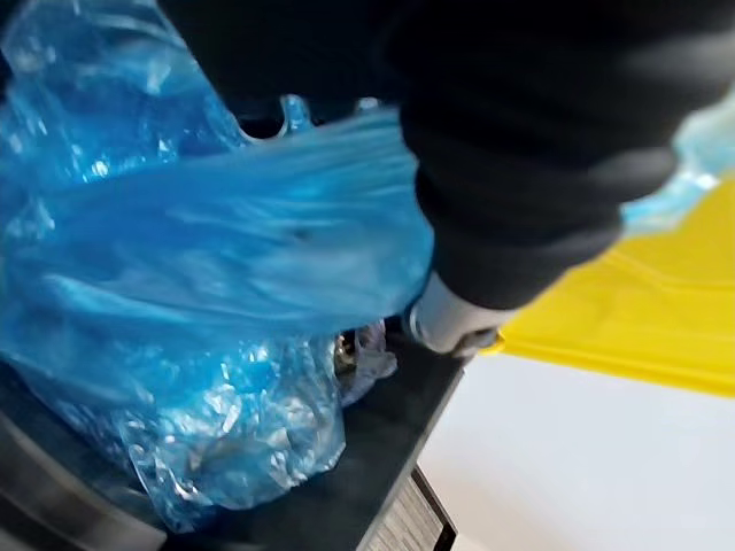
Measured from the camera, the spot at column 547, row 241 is 2.5 in away.
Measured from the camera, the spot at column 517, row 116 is 1.8 in away.
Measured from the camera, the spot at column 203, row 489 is 8.1 in away.
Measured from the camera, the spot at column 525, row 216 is 2.3 in away.
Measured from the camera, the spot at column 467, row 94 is 1.9 in away.
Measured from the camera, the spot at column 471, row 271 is 3.0 in away.
